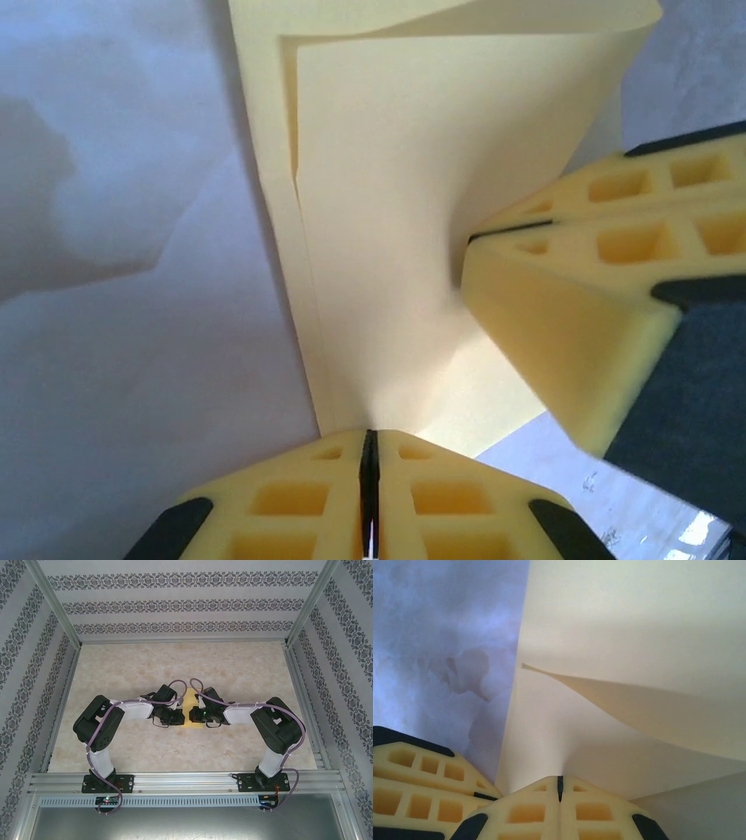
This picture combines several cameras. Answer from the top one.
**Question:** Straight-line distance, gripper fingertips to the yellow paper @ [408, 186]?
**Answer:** approx. 5.3 cm

